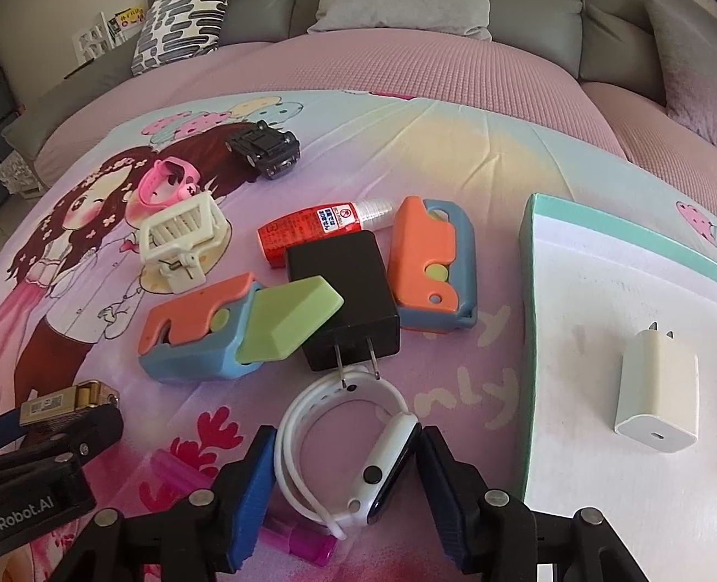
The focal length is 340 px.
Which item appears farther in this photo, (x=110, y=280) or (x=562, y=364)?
(x=110, y=280)

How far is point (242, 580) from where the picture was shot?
85 mm

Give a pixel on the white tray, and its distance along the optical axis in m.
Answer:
[584, 310], 0.140 m

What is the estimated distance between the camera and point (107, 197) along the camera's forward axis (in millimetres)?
242

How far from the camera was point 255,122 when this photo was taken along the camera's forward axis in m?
0.279

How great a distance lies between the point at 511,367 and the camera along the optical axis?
131 mm

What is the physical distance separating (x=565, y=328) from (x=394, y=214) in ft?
0.342

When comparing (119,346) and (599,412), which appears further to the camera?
(119,346)

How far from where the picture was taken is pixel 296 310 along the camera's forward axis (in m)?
0.111

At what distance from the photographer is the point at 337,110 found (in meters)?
0.281

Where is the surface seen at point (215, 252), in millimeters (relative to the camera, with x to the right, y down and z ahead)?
(-84, -25, 187)

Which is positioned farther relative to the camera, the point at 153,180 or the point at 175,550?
the point at 153,180

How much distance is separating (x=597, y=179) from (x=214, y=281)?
0.287m

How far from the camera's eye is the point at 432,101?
0.971 feet

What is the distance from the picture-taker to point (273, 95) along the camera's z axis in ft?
1.097

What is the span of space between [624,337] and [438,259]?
0.105m

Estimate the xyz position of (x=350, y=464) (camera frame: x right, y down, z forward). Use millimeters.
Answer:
(-3, 64, 114)

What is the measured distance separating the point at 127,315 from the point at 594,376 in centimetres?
24.7

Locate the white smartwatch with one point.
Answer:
(365, 452)
